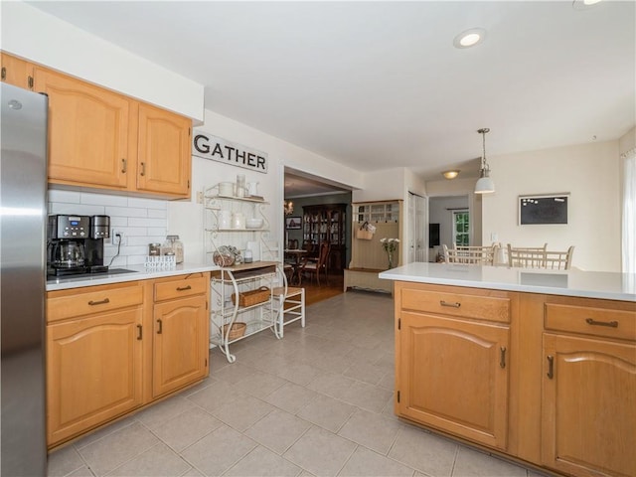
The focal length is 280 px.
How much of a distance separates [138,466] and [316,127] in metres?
3.37

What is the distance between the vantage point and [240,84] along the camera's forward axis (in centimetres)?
245

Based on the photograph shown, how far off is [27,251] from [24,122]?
568 mm

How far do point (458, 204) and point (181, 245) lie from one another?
30.2ft

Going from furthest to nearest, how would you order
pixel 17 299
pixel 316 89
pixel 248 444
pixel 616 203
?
pixel 616 203 > pixel 316 89 > pixel 248 444 > pixel 17 299

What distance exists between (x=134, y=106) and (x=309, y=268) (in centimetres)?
508

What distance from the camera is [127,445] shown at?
1.54 metres

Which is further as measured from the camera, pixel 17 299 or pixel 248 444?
pixel 248 444

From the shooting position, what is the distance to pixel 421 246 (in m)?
6.73

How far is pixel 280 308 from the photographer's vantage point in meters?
3.27

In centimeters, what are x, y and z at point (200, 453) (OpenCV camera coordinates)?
(-64, 116, 149)

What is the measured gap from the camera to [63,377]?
4.76 ft

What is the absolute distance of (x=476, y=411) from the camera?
1459 mm

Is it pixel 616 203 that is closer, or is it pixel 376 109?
pixel 376 109

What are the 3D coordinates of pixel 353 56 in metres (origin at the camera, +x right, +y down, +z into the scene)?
(0.26, -1.34, 2.03)

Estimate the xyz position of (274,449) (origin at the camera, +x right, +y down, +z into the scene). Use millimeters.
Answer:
(-239, 1167, 1522)

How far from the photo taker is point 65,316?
1460mm

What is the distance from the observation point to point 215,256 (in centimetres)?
275

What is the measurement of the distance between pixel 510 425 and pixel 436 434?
43 centimetres

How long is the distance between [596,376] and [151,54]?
10.6 feet

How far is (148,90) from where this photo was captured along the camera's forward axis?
2092mm

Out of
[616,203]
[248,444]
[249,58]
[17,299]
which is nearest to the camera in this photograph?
[17,299]

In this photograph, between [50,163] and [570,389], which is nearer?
[570,389]
